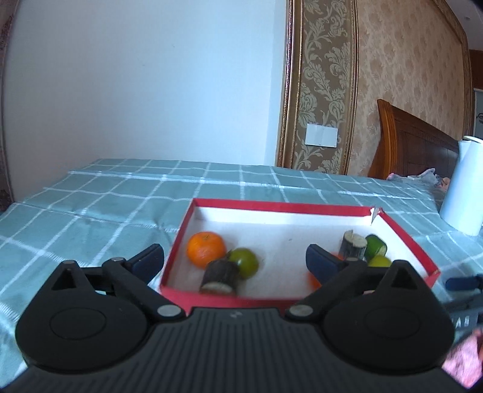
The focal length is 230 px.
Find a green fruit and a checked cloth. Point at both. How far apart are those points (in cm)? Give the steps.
Green fruit: pixel (246, 261), depth ≈ 21.3 cm
Checked cloth: pixel (106, 206), depth ≈ 34.9 cm
Gap across the image ≈ 24.2 cm
Depth gap = 34.9 - 21.3 = 13.6 cm
Distance = √(gap across the image² + depth gap²) = √(24.2² + 13.6²) = 27.8 cm
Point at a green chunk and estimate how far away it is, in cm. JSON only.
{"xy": [376, 244], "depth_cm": 24.5}
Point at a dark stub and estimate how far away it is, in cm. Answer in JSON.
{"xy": [219, 277], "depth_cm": 18.1}
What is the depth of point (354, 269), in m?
0.084
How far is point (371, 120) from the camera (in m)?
1.025
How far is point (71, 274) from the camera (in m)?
0.073
